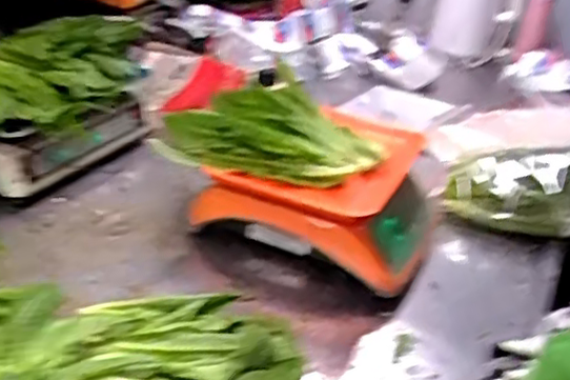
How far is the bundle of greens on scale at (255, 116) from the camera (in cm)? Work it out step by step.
Edges: (163, 116), (385, 158)
True size: about 30.0 cm
Size in the image = sqrt((385 - 163)^2 + (158 - 116)^2) = 226 px
Focal length: about 720 px
Distance = focal length * true size / size in the image = 720 * 30.0 / 226 = 95.6 cm
